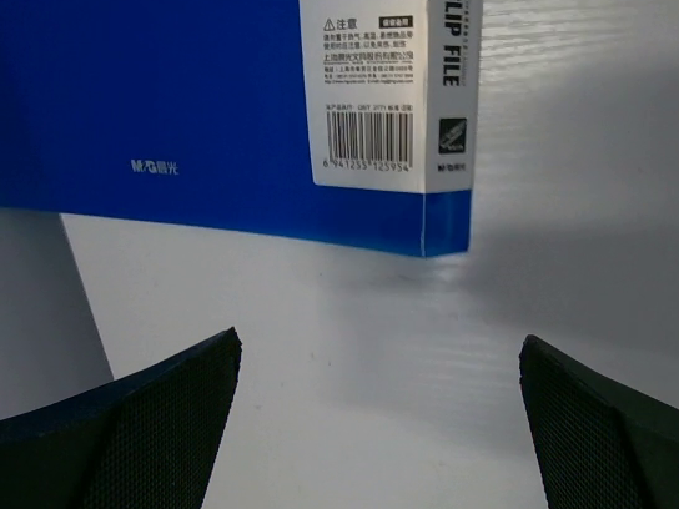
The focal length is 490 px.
whats the distance to the blue clip file seen at (162, 94) from the gripper fingers
Measure in cm.
12.7 centimeters
